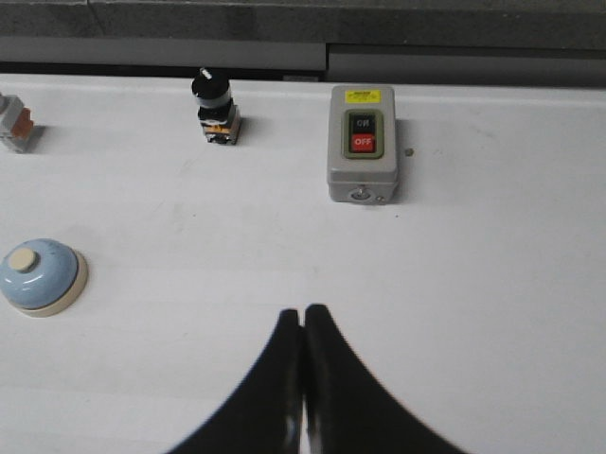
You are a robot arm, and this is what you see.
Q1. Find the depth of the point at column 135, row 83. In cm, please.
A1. 51.1

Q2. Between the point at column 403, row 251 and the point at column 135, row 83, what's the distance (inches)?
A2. 13.4

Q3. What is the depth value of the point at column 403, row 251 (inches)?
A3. 15.5

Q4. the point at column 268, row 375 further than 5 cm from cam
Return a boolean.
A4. True

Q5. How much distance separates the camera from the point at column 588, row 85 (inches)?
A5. 18.9

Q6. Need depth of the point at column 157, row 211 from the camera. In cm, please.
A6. 42.6

